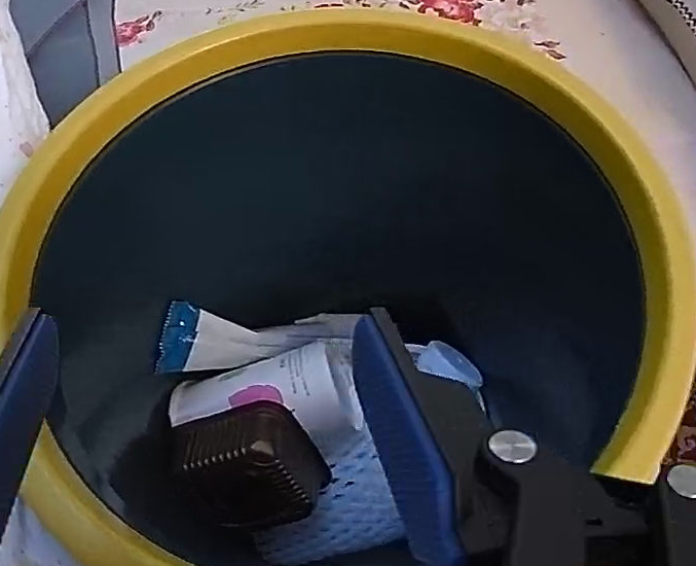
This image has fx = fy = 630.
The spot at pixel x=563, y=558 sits 6.8 cm from the camera.
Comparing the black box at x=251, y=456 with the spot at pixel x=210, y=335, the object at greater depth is the spot at pixel x=210, y=335.
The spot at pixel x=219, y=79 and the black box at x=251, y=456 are 17.2 cm apart.
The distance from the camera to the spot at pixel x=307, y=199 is 31.9 cm.
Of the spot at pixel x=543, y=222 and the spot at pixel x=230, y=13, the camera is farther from the spot at pixel x=230, y=13.
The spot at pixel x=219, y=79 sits 25.3 cm from the camera.
